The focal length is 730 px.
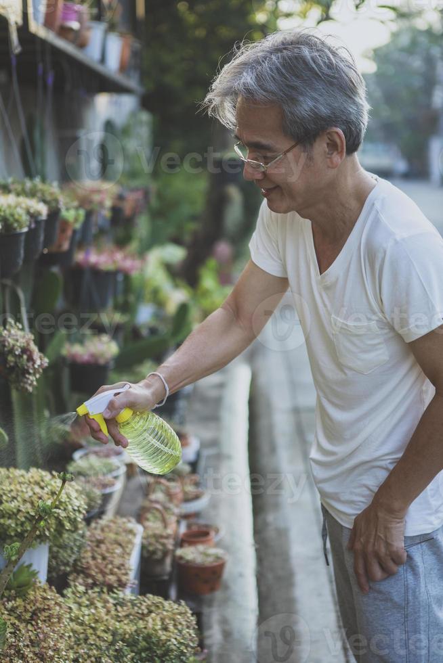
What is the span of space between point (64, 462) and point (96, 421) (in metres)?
1.90

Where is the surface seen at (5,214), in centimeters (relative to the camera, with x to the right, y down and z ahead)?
(-70, -38, 236)

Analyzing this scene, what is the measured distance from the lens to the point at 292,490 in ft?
14.1

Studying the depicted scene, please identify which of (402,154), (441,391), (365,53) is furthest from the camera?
(402,154)

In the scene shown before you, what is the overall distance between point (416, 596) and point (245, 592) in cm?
179

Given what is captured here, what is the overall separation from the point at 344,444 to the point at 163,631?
2.59ft

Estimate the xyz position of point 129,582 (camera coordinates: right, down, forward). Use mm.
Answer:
(-314, 859, 2506)

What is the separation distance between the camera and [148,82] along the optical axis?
11414mm

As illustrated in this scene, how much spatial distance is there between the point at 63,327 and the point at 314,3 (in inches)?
96.4

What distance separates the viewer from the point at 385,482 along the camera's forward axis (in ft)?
5.47

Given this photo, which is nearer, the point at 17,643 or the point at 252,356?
the point at 17,643

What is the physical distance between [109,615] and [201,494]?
178 centimetres

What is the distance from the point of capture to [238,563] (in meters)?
3.59

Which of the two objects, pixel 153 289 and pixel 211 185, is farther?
pixel 211 185

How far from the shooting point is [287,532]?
3.77 meters

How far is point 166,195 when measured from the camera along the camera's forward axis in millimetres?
12258

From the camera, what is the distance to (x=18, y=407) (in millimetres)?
2629

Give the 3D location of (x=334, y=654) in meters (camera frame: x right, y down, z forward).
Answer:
(0.43, 1.21, 2.75)

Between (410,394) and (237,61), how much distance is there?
0.87 m

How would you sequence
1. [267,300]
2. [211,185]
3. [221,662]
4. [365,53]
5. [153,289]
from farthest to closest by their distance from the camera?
[211,185], [153,289], [365,53], [221,662], [267,300]

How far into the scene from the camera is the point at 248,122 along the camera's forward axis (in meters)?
1.65

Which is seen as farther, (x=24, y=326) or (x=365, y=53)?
(x=365, y=53)

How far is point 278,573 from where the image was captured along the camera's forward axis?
3391 millimetres
